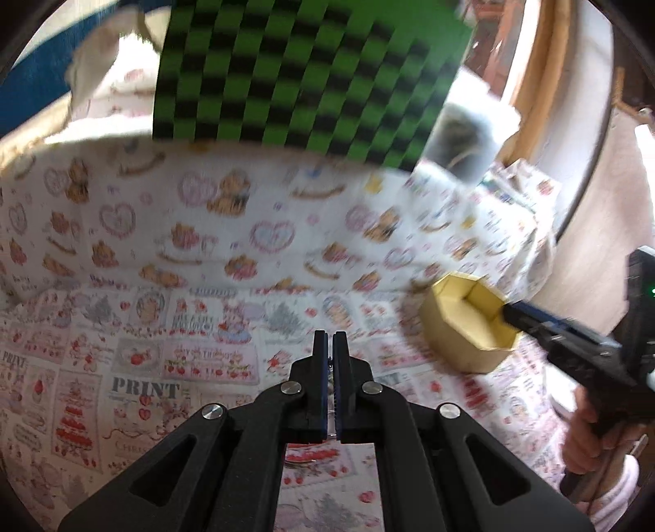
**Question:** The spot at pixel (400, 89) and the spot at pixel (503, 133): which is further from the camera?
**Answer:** spot at pixel (503, 133)

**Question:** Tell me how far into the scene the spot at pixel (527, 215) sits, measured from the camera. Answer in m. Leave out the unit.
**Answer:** 0.277

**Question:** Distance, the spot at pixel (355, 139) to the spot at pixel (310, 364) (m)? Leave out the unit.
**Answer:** 0.127

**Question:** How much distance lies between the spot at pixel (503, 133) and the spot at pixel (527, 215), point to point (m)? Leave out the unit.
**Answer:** 0.158

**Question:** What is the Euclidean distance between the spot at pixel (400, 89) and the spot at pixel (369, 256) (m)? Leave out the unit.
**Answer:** 0.156

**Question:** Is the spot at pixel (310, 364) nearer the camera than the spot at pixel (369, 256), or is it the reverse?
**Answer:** spot at pixel (310, 364)

